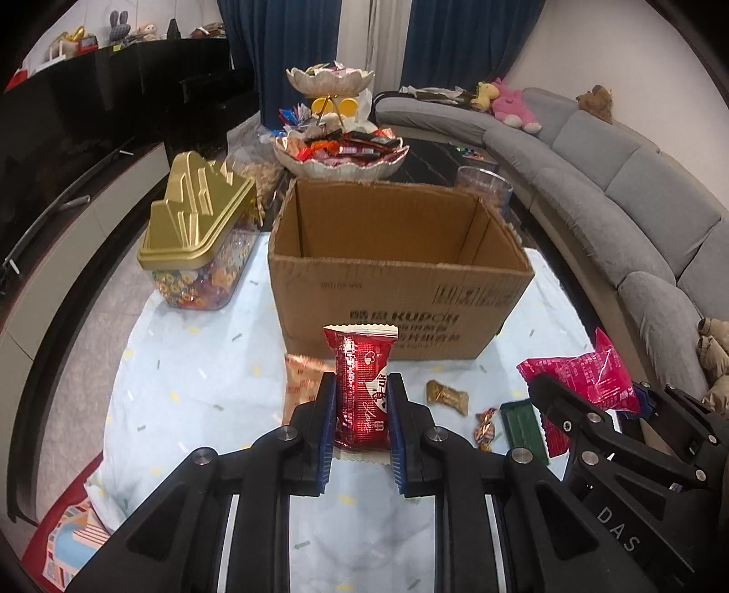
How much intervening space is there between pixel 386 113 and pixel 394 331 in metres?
1.940

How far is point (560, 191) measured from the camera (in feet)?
2.915

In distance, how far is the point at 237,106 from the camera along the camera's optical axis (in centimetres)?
151.5

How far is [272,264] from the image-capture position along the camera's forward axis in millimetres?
204

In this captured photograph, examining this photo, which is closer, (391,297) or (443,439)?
(443,439)

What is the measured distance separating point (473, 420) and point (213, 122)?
2.132 m

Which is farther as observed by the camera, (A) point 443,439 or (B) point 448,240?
(B) point 448,240

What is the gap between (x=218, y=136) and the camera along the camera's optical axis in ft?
4.976

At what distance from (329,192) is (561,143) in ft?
6.903

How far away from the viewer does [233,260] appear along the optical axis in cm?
36.4

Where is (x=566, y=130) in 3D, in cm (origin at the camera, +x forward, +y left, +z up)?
(130.7, -148.8, 130.2)

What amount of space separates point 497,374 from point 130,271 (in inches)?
56.08

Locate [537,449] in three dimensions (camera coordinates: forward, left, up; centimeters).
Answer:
(24.8, -20.3, -16.0)

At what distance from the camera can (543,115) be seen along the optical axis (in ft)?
4.913

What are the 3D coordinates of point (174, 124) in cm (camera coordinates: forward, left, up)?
(111.6, 111.3, 110.3)

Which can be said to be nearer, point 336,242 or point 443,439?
point 443,439

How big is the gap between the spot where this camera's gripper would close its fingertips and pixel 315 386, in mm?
137

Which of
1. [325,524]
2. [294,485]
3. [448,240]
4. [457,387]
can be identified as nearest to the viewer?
[294,485]

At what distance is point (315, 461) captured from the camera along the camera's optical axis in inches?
2.69

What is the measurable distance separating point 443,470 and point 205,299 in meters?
0.363

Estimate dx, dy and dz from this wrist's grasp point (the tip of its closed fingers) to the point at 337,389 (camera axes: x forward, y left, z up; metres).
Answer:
(-0.019, 0.009, 0.002)

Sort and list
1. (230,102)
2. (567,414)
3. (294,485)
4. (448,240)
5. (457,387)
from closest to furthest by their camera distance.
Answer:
(294,485) → (567,414) → (457,387) → (448,240) → (230,102)

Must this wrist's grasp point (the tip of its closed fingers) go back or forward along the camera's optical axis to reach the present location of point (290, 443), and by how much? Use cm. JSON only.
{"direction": "back", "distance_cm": 6.0}

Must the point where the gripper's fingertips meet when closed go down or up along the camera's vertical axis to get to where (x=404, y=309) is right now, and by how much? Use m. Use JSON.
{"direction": "up", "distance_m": 0.035}

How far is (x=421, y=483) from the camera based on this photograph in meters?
0.062

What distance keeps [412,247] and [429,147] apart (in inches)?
29.62

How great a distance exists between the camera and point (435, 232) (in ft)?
1.153
